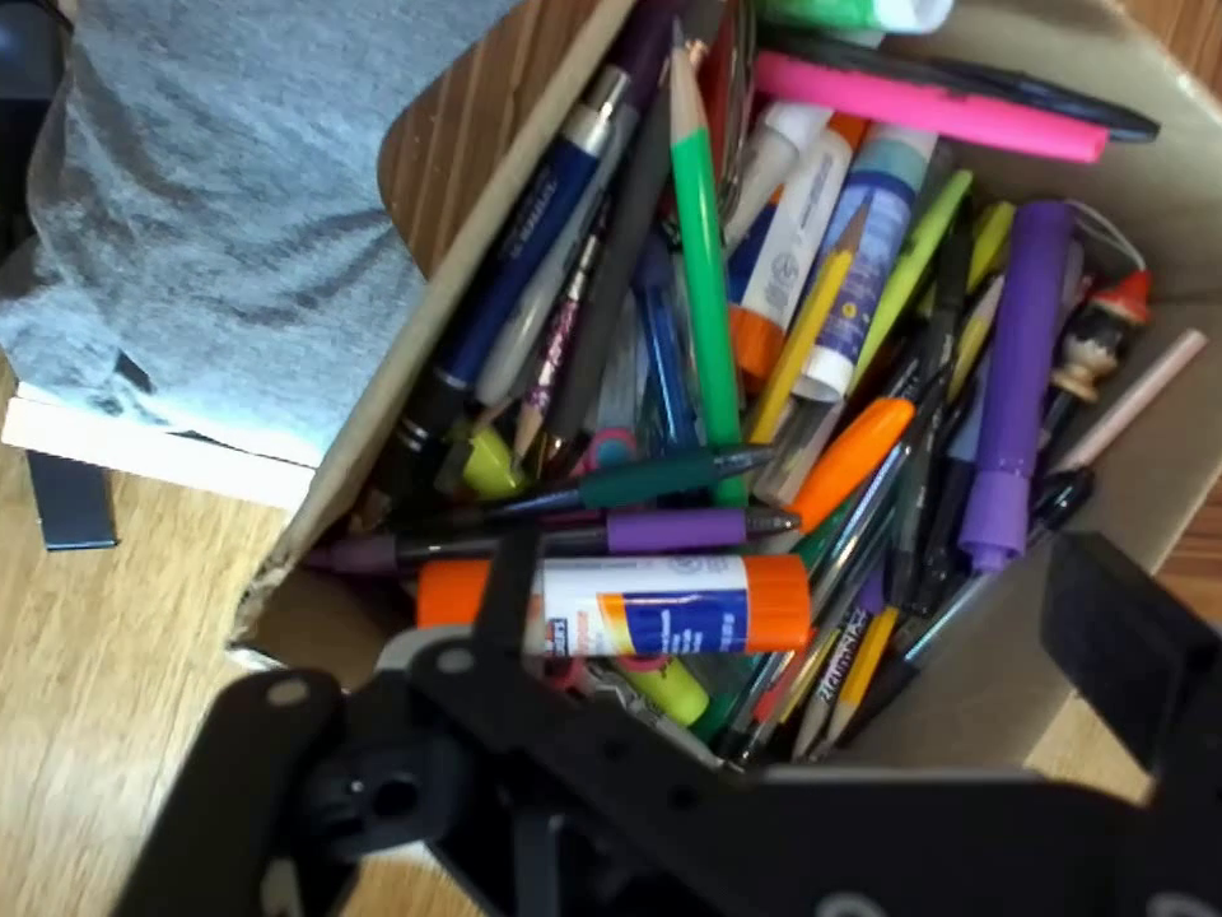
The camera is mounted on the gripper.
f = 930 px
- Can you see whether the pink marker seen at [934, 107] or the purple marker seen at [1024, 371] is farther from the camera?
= purple marker
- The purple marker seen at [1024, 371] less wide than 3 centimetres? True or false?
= True.
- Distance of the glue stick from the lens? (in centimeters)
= 24.8
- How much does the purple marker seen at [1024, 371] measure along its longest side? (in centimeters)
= 12.0
